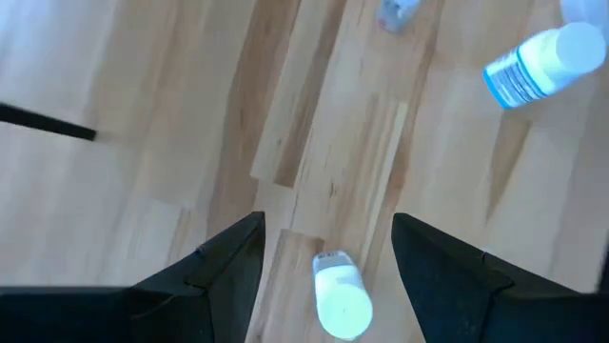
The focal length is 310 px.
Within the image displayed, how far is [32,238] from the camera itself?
29.7 centimetres

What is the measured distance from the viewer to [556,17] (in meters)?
0.309

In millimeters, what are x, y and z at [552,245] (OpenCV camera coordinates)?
(242, 70, 301)

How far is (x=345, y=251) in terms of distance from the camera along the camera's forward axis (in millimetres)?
299

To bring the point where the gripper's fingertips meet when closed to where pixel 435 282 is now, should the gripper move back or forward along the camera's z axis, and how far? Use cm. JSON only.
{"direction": "back", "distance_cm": 3.1}

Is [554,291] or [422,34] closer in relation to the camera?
[554,291]

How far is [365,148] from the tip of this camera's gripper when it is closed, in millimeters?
205

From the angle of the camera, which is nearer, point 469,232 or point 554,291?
point 554,291

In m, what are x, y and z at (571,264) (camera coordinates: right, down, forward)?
(0.261, 0.089, 0.300)

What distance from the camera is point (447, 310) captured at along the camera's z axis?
0.073 metres

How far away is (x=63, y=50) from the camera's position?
304 mm

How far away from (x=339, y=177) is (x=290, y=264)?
0.316 feet

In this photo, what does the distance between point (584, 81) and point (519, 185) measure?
0.409ft

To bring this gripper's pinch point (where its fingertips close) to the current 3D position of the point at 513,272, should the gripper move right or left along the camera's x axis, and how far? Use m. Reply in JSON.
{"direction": "right", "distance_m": 0.034}

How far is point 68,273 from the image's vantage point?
29.6cm

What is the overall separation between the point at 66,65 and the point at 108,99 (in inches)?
2.20

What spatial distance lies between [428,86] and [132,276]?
34.5cm

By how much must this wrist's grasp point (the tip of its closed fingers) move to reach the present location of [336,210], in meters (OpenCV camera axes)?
(0.019, 0.016, 0.191)

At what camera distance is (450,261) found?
0.072m

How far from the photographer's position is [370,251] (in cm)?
30.0

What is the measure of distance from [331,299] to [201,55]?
25.6cm

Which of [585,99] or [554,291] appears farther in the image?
[585,99]

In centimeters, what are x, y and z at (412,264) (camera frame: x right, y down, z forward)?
(3.1, 2.7, 9.0)

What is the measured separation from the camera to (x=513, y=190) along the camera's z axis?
0.991 ft

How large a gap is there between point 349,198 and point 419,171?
0.073 m
